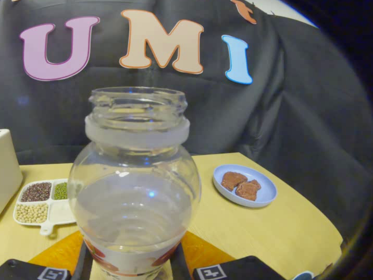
Check whether the distance from the camera to the blue plate located at (245, 185) is below 600 millimetres.
a: No b: Yes
=> b: Yes
Which of these two is further from the camera: the spot at pixel (11, 180), the spot at pixel (161, 209)?
a: the spot at pixel (161, 209) b: the spot at pixel (11, 180)
=> b: the spot at pixel (11, 180)
Is the orange coaster located at (58, 254) more than 41 millimetres from where the picture was taken?
a: Yes b: No
=> a: Yes
Estimate the distance that separates the blue plate located at (245, 185) and the orange coaster located at (58, 254).
a: 452 millimetres b: 230 millimetres
=> a: 452 millimetres
Tell me the distance from the viewpoint to the spot at pixel (169, 178).
a: 222 millimetres b: 40 millimetres c: 71 millimetres d: 125 millimetres
=> c: 71 millimetres
